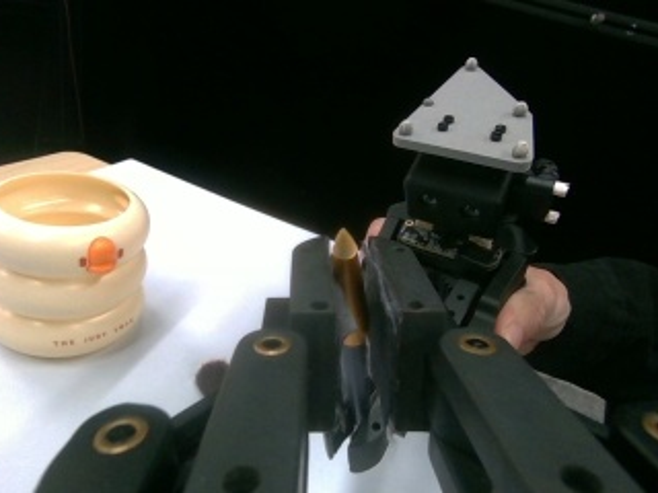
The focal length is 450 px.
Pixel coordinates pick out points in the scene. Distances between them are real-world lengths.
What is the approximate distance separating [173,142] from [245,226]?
30.77 inches

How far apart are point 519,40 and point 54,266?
93.4cm

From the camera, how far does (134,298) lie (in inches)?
12.19

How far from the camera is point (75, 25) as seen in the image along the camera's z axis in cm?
117.8

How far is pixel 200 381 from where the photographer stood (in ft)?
0.961

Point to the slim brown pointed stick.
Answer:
(348, 280)

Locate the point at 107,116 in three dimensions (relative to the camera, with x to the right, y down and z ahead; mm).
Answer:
(-637, -377, 1244)

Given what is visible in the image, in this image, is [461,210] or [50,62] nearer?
[461,210]

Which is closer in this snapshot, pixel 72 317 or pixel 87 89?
pixel 72 317

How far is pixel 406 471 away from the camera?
0.287 meters

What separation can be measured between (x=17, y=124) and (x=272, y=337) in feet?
4.693

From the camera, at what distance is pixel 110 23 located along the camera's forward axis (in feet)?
3.688

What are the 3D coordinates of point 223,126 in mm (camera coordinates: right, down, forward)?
(-263, -299, 1092)

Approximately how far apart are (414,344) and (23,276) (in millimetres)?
261

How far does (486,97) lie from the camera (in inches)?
7.44

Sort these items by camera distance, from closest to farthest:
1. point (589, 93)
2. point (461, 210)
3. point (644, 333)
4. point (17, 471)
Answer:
point (461, 210) → point (17, 471) → point (644, 333) → point (589, 93)

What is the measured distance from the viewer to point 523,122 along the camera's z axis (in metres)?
0.176

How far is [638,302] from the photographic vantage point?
318 mm
